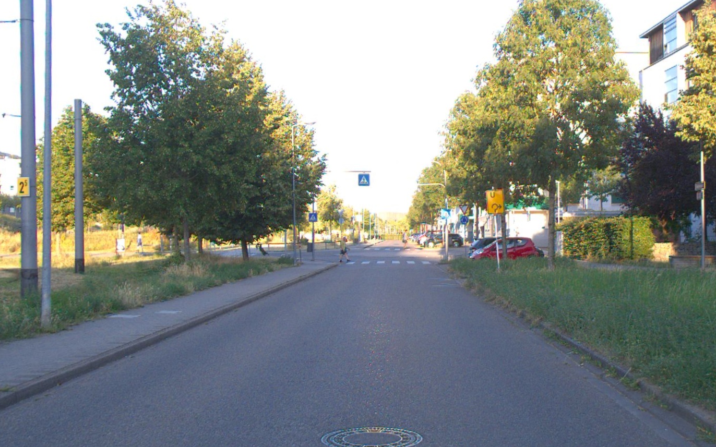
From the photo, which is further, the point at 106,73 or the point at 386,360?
the point at 106,73

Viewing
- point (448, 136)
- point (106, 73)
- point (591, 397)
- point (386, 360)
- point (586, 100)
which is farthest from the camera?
point (448, 136)

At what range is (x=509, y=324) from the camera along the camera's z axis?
49.8ft

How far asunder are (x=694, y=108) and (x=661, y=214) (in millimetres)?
13696

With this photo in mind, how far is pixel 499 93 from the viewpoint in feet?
81.6

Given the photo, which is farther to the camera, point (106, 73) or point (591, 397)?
point (106, 73)

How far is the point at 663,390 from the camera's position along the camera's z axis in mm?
7634

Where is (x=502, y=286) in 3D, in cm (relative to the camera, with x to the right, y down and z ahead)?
(319, 133, 1839)

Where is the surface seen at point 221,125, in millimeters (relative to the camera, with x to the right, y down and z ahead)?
(-4358, -2982, 27299)

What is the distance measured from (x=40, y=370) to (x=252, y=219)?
116 feet

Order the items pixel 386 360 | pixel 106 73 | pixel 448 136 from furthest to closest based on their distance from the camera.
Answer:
pixel 448 136 → pixel 106 73 → pixel 386 360

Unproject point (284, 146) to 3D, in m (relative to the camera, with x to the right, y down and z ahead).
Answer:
(-3.80, -3.84, 44.32)

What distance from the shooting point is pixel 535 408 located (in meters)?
7.53

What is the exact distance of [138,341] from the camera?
12527 mm

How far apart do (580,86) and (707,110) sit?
4.93 metres

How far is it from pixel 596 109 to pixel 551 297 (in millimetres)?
12584

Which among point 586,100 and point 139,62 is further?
point 139,62

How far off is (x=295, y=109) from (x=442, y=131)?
36.2 feet

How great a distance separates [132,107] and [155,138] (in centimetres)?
235

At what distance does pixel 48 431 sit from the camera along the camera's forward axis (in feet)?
23.4

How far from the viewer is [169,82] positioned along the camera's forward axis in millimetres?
27092

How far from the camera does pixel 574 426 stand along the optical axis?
22.3ft

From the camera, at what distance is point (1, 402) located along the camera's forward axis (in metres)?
8.13
